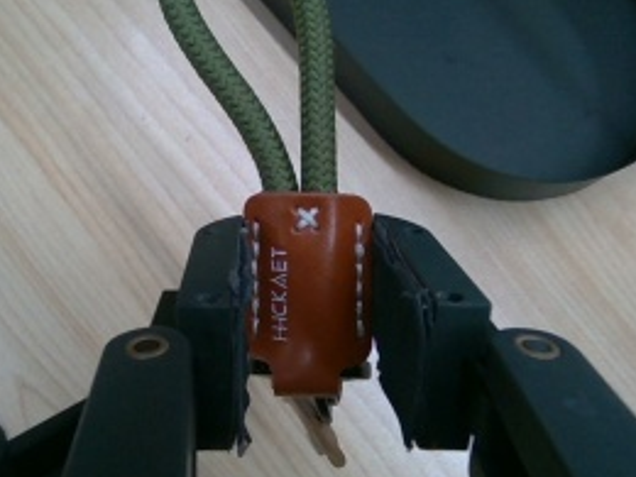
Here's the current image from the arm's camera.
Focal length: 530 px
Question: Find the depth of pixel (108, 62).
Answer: 234 mm

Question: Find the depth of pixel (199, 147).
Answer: 231 mm

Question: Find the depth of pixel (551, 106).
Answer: 253 mm

